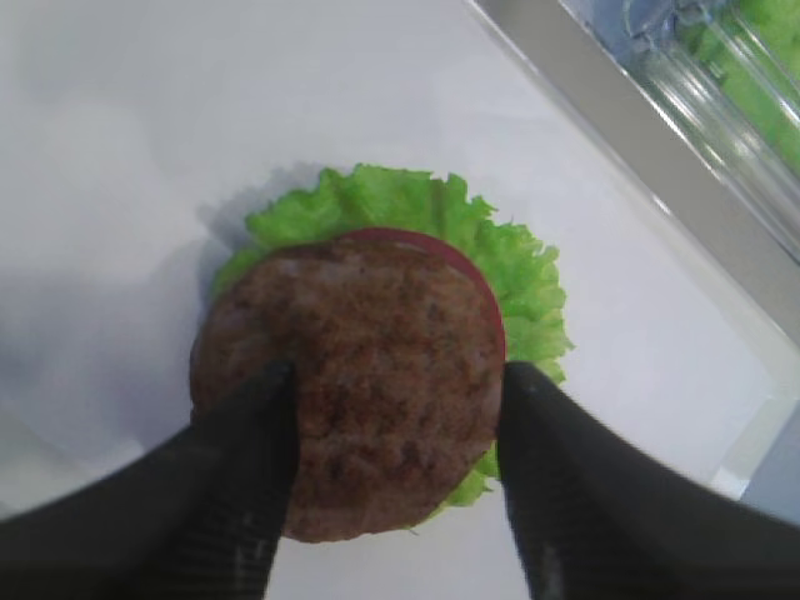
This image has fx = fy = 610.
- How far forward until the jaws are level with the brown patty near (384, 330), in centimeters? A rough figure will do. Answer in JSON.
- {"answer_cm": 3}
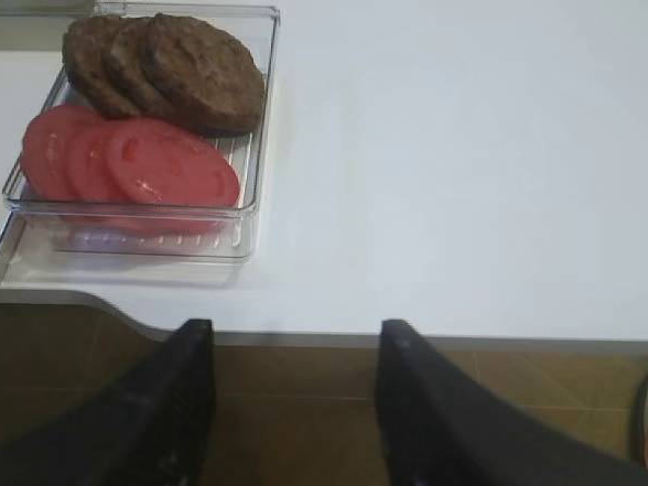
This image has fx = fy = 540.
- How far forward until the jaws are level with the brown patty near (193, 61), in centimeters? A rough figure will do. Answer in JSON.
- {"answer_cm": 26}
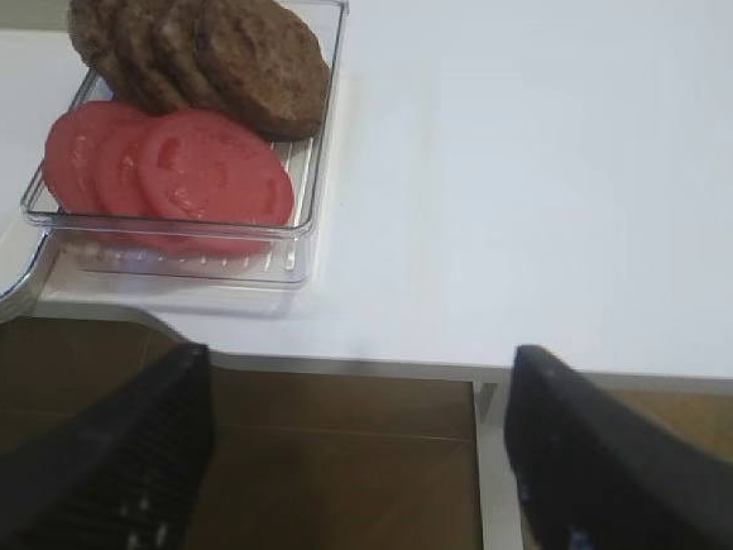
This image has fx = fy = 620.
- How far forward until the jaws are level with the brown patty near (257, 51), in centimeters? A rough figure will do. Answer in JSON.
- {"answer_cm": 26}
